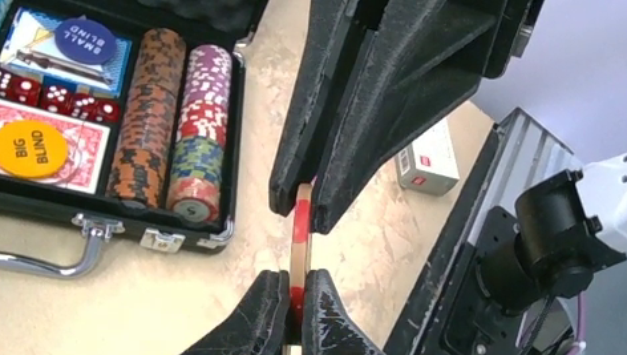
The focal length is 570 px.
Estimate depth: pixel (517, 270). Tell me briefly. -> Roughly 0.504m.
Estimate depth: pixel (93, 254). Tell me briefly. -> Roughly 0.401m.
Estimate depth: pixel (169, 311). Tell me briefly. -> Roughly 0.418m.
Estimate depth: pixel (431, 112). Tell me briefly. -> Roughly 0.167m.
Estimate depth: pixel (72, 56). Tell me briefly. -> Roughly 0.458m.
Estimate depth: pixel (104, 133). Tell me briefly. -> Roughly 0.446m.
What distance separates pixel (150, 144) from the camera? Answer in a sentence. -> That's 0.434m.
